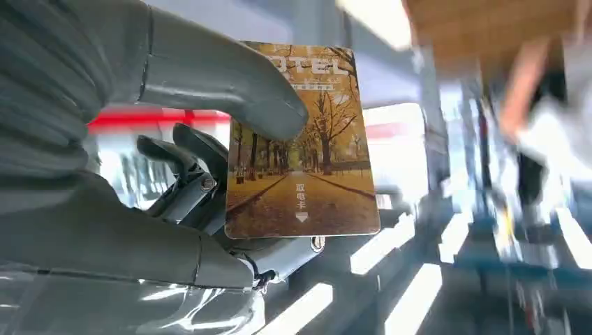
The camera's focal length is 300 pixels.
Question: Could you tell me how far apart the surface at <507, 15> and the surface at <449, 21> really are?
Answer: Roughly 1.6 in.

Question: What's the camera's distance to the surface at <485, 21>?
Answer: Roughly 9.3 in.

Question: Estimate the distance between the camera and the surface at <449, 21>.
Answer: Roughly 9.6 in.

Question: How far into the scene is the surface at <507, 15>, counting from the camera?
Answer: Roughly 9.0 in.

